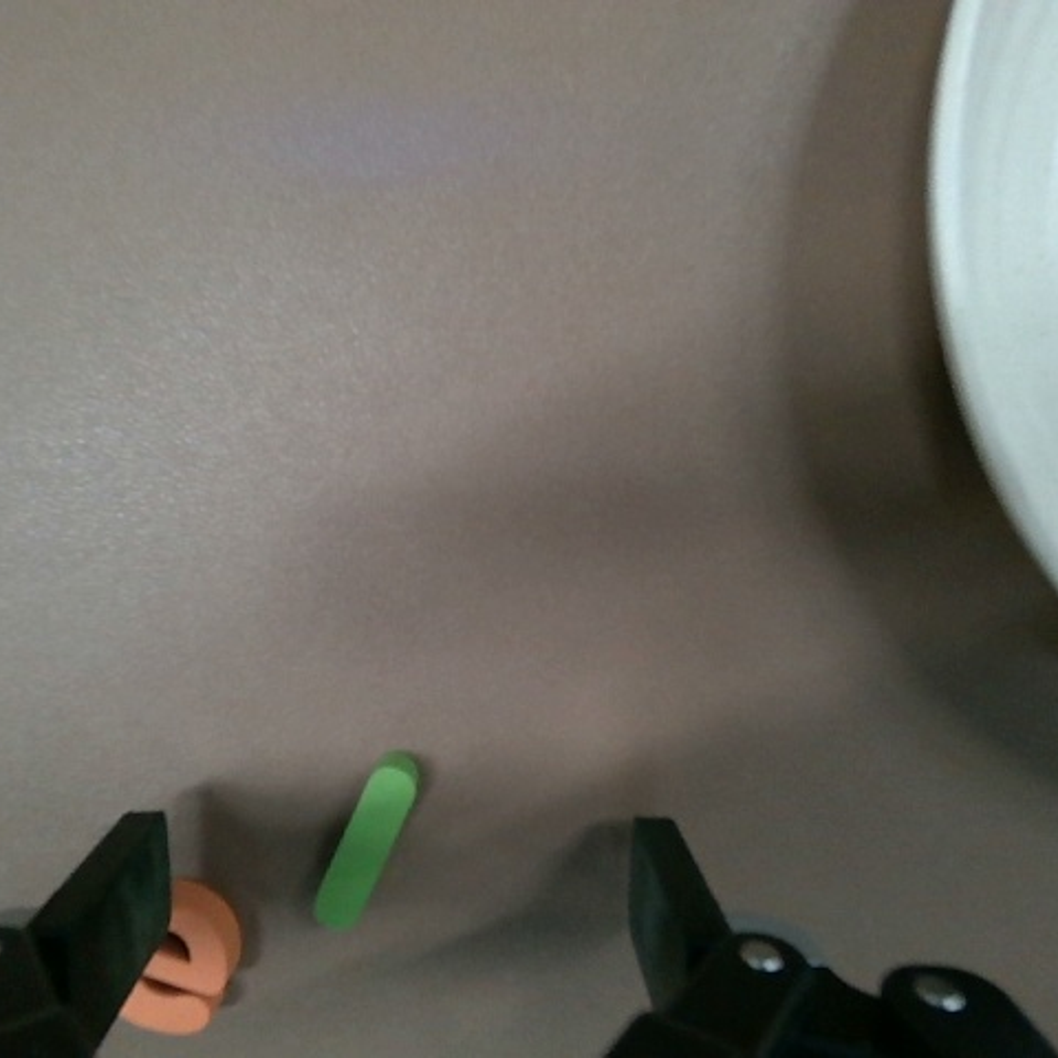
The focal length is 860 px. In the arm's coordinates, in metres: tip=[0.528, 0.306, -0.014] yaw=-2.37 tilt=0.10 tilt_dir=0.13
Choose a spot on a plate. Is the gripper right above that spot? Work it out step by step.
Plate: pixel (1048, 109)
Going straight down, the gripper lands at: (407, 842)
Gap right in the image ≈ 0.106 m
Gap up in the image ≈ 0.126 m
Image right, in the arm's axes = (cos(yaw), sin(yaw)) = (cos(-2.37), sin(-2.37)) = (-0.717, -0.697)
Image up, in the arm's axes = (-sin(yaw), cos(yaw)) = (0.697, -0.717)
Move = gap right × image right + gap up × image up = 0.106 × (-0.717, -0.697) + 0.126 × (0.697, -0.717) = (0.012, -0.164) m
Goal = tip + move = (0.528, 0.306) + (0.012, -0.164) = (0.540, 0.142) m
Distance to move = √(0.012² + (-0.164)²) = 0.164 m
Lined up (within 0.02 m)? 0.164 ≥ 0.02, so no
